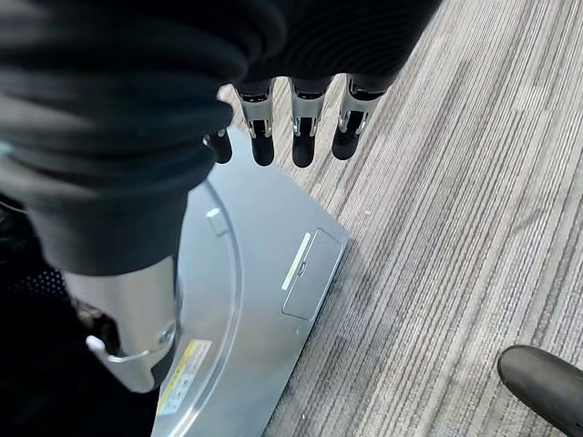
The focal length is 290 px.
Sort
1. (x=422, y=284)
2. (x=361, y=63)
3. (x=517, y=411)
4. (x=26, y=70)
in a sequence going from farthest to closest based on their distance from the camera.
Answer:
(x=422, y=284) → (x=517, y=411) → (x=361, y=63) → (x=26, y=70)

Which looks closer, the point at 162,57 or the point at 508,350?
the point at 162,57

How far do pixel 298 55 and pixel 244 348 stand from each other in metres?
0.35

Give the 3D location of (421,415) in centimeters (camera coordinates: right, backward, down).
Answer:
(18.7, -37.5, 23.9)

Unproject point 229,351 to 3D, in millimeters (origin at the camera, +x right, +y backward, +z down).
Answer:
(-57, -342, 142)

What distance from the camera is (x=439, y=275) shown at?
1.379 ft

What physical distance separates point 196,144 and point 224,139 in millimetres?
111

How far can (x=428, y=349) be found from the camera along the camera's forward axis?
0.40 metres

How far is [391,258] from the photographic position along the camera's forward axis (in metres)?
0.46

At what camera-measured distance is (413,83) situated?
0.58 m

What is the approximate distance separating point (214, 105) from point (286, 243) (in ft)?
1.05

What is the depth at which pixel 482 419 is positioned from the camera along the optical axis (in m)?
0.34

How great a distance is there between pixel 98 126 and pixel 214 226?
258 mm

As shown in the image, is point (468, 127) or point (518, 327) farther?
point (468, 127)

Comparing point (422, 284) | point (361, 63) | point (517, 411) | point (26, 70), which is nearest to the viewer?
point (26, 70)

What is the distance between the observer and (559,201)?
37.8 centimetres

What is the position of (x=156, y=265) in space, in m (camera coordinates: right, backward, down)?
(-0.029, -0.069, 0.008)

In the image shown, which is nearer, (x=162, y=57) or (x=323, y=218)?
(x=162, y=57)

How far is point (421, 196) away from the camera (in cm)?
47.7

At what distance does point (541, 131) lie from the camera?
42.3 cm

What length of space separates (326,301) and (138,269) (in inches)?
18.04

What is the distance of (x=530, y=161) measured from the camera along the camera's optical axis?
415 mm

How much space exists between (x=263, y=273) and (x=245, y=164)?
13.6cm
